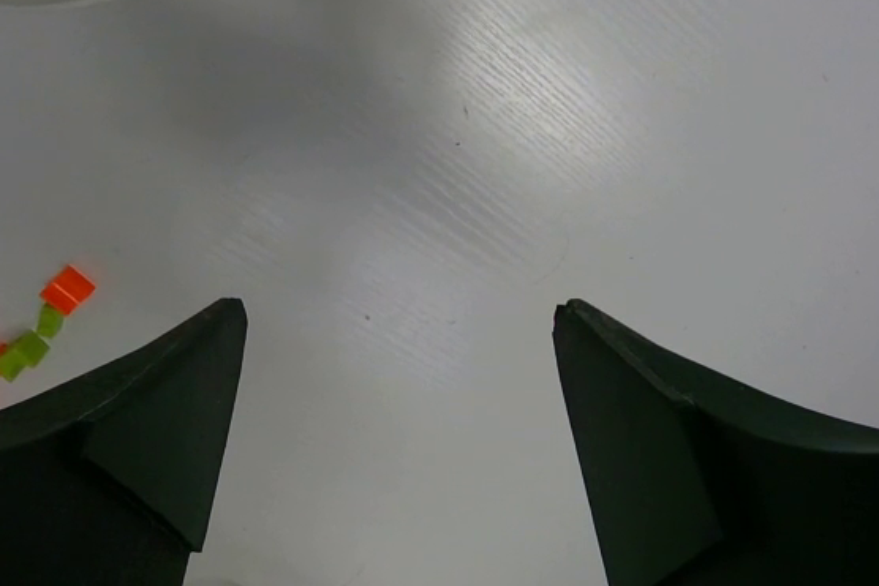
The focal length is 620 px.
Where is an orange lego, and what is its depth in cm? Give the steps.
Position in the image: (70, 288)
Edges: (54, 305), (83, 276)
Apparent span = sqrt((83 - 54)^2 + (305 - 276)^2) = 41 px
True span: about 1.8 cm
Depth = focal length * true span / apparent span = 620 * 1.8 / 41 = 27.2 cm
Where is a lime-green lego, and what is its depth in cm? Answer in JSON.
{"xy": [52, 319], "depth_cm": 28.1}
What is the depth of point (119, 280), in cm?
28.3
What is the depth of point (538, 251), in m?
0.289
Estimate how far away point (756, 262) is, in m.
0.298
